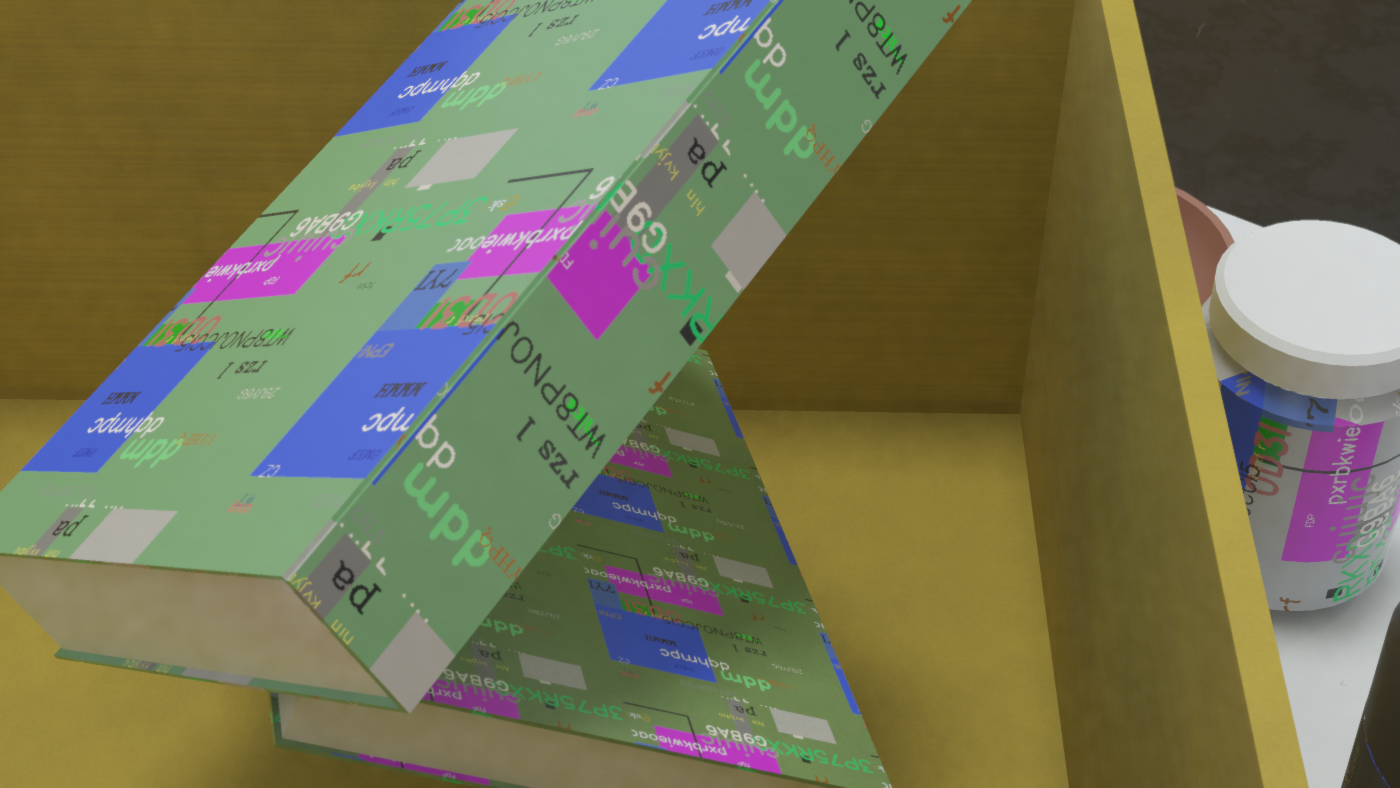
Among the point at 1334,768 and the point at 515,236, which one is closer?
the point at 515,236

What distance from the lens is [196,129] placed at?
0.668 metres

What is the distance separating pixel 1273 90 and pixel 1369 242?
5.861 feet

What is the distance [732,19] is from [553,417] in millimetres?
93

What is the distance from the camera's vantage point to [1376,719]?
1.608 feet

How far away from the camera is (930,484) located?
71.2 centimetres

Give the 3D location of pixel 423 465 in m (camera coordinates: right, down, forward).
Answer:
(-0.048, 0.012, 0.428)

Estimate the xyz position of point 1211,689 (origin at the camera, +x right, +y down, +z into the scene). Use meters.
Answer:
(0.095, 0.055, 0.460)

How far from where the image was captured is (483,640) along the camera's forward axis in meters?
0.494

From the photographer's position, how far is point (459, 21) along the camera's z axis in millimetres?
590

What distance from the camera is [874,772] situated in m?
0.511

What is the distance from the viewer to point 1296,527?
25.66 inches

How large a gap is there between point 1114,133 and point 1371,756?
16.1cm

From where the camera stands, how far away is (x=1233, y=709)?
0.441m

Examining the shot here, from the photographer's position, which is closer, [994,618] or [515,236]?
[515,236]

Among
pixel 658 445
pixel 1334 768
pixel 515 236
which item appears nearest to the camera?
pixel 515 236

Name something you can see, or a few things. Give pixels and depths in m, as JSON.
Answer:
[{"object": "jar", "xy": [1312, 402], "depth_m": 0.628}]

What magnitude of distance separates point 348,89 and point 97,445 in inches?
6.94
